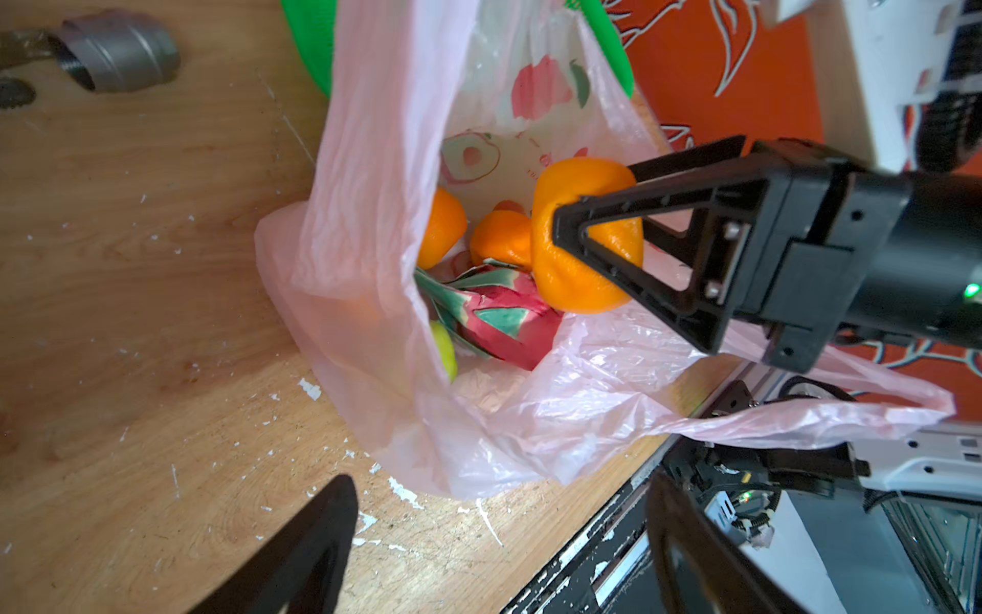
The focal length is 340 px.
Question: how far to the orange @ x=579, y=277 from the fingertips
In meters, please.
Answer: 0.118 m away.

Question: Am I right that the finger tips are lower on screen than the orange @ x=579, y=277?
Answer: Yes.

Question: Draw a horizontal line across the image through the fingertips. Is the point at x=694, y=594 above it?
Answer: No.

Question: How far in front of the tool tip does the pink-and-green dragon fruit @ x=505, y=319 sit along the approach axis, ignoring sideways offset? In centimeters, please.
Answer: Close to 18.8 cm.

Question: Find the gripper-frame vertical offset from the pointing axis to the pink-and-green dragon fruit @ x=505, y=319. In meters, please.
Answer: Shift 0.058 m down.

